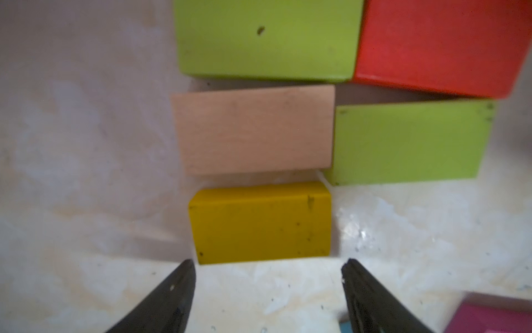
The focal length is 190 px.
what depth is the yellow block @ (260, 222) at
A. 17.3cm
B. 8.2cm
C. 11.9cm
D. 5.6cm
B.

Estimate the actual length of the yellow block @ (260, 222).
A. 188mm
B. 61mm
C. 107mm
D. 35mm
B.

